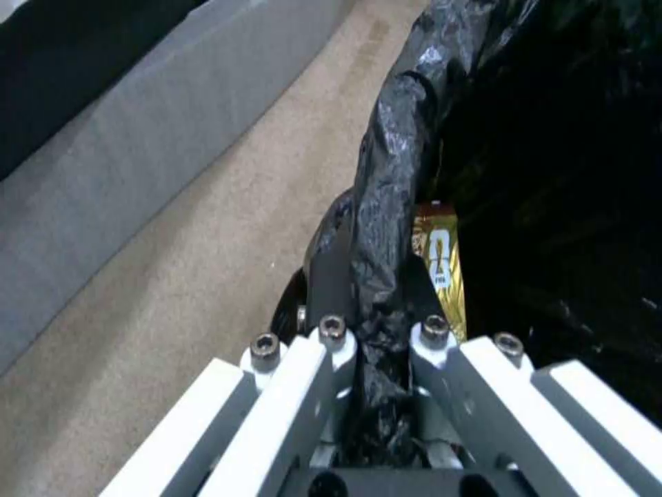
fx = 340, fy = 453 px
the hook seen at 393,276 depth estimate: no hook in view
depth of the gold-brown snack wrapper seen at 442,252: 8.9 in
